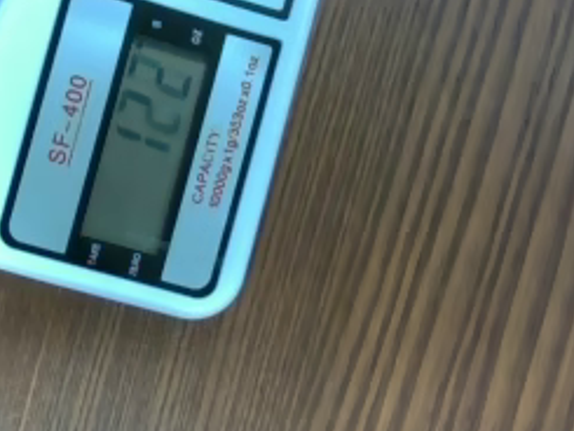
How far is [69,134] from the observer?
182 millimetres

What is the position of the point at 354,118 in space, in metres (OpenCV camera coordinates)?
(0.017, -0.026, 0.217)

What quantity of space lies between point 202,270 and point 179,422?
1.77 inches

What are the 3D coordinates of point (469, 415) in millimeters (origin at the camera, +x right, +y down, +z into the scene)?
(48, 55, 217)

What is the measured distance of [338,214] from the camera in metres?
0.21

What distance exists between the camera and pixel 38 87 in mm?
180

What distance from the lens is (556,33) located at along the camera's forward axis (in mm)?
229

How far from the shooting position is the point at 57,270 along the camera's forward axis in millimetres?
179

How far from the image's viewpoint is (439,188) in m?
0.22

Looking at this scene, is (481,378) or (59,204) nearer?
(59,204)

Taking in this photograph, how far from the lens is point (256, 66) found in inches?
7.73

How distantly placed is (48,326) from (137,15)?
8.4 cm

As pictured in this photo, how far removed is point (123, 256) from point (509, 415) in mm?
114

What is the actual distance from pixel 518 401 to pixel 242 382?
7.5 centimetres

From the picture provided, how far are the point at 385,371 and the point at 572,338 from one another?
5.2 centimetres

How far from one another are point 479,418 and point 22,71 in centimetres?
15.1

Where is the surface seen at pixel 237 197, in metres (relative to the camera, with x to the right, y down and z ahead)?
(-0.013, -0.004, 0.193)

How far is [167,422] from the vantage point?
20.1cm

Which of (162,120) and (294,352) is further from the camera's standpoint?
(294,352)

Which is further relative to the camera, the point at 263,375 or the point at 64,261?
the point at 263,375

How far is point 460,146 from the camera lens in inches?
8.73
